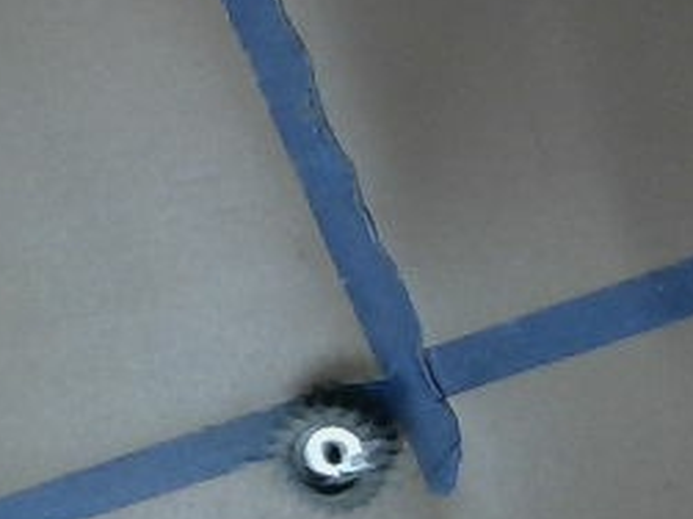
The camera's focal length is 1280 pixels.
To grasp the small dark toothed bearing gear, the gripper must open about 0.8 inches.
